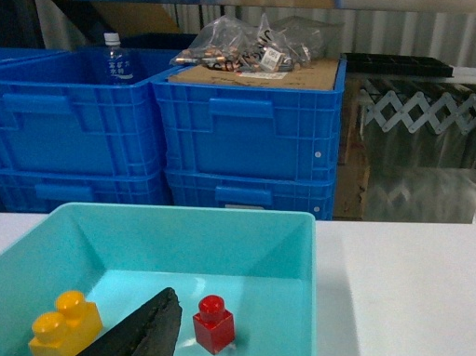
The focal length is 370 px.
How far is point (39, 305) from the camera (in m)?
0.413
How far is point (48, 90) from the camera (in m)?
0.585
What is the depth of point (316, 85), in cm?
68.4
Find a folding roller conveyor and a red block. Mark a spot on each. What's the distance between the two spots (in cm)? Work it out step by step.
Folding roller conveyor: pixel (429, 109), depth ≈ 147.7 cm
Red block: pixel (213, 324), depth ≈ 37.6 cm
Difference in the image plane ≈ 83.6 cm
Depth difference = 147.7 - 37.6 = 110.1 cm
Straight-line distance = sqrt(difference in the image plane^2 + depth difference^2) = sqrt(83.6^2 + 110.1^2) = 138.2 cm
